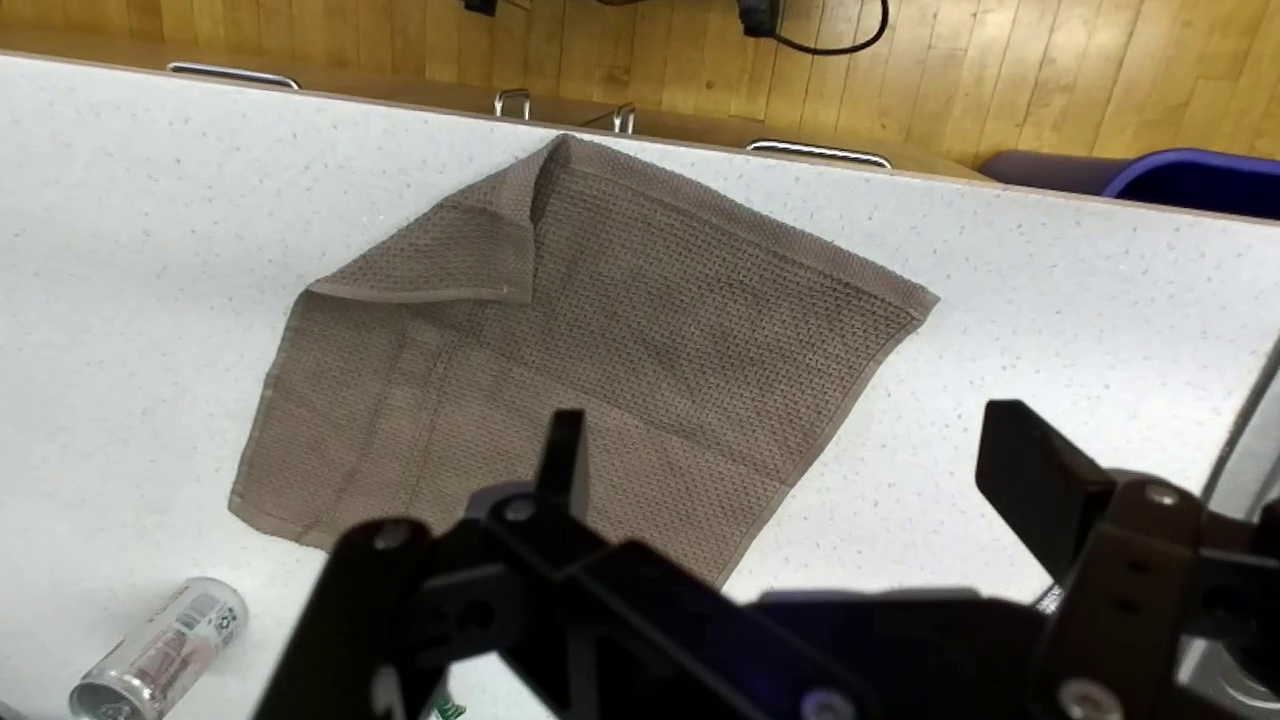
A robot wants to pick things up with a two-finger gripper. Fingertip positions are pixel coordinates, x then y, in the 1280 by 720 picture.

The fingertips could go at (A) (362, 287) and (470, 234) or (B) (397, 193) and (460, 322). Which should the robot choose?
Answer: B

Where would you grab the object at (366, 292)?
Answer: [[423, 198], [482, 310]]

